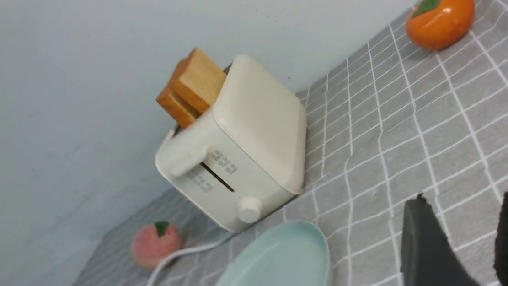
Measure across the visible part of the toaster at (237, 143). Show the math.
Physical size ≈ 15.6 cm
Edge pixels: (203, 113), (295, 195)
Size in pixels = √((295 − 203)² + (195 − 113)²) = 123 px
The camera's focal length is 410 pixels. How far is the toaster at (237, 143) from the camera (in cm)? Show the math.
Distance from the camera = focal length × physical size ÷ size in pixels = 410 × 15.6 ÷ 123 = 52.0 cm
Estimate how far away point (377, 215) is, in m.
0.42
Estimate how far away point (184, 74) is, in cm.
52.5
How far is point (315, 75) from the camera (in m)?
0.83
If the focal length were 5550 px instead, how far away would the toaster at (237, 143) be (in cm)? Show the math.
Distance from the camera = focal length × physical size ÷ size in pixels = 5550 × 15.6 ÷ 123 = 703.9 cm
